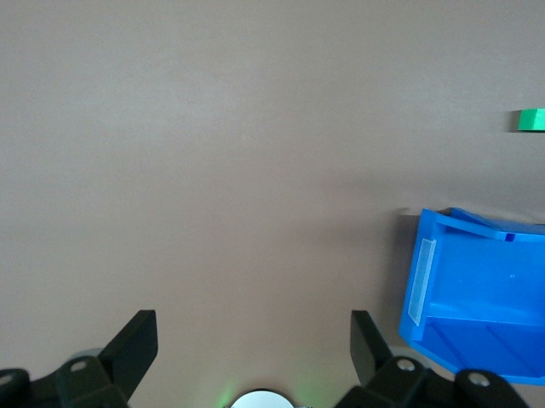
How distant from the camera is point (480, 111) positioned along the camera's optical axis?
0.56 metres

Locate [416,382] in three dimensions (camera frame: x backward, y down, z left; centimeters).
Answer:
(-9.7, 5.2, -4.2)

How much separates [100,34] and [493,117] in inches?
26.54

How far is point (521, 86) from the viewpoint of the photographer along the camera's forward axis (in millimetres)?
547

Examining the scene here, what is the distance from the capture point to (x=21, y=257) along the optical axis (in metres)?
0.63

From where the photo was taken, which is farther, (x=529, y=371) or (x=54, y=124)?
(x=54, y=124)

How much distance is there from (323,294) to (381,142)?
0.995ft

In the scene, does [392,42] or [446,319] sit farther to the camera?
[446,319]

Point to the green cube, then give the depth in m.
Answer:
[531, 119], 0.532 m

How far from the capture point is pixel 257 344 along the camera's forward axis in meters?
0.67

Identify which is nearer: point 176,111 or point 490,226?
point 490,226

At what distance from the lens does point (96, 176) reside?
1.948 ft

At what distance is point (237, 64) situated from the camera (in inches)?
21.52

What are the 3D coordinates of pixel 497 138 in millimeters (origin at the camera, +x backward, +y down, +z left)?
(-566, -121, -386)

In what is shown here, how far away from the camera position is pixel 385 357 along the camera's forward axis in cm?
11.5

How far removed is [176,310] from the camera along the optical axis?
0.65m

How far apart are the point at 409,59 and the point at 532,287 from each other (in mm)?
489

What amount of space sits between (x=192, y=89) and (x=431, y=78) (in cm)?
40.2
